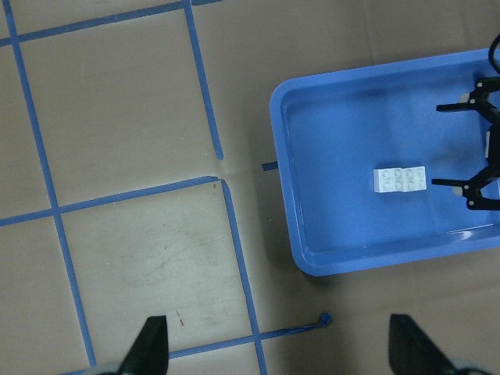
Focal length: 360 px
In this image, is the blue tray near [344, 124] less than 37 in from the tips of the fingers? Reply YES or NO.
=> YES
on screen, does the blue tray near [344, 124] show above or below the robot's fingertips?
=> above
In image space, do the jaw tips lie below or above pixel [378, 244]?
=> below
